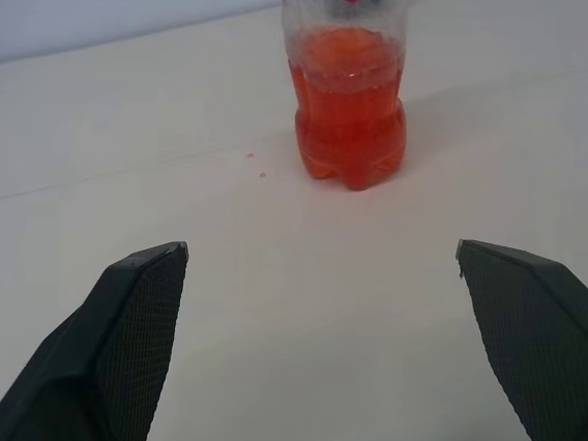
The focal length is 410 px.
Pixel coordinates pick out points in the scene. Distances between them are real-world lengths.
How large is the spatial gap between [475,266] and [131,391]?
7.7 cm

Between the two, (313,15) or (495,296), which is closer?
(495,296)

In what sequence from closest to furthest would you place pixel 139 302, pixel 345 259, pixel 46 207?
pixel 139 302 < pixel 345 259 < pixel 46 207

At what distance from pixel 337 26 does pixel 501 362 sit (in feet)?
0.513

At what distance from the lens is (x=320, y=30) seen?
0.612ft

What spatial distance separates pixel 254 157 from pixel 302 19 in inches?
4.00

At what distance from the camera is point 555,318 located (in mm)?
68

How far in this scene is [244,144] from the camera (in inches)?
11.19

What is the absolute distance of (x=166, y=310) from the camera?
0.283 feet

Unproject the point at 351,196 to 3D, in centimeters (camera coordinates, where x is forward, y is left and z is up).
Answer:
(22.8, -3.2, 1.4)

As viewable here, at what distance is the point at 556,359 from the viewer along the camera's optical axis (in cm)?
6.8

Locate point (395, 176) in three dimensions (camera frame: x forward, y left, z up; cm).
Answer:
(23.5, -5.8, 2.5)

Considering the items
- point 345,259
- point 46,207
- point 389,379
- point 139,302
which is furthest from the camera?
point 46,207

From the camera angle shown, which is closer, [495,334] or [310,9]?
[495,334]

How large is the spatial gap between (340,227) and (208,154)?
12.0 centimetres

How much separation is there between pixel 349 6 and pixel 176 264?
14.5 cm

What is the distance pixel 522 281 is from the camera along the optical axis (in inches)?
3.01

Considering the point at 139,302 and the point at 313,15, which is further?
the point at 313,15

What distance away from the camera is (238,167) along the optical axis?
0.265m

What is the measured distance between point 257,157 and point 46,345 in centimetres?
21.7

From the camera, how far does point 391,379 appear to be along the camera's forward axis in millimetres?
135

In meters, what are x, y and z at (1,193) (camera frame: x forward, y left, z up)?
(0.290, 0.212, 0.020)

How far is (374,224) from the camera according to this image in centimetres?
20.8
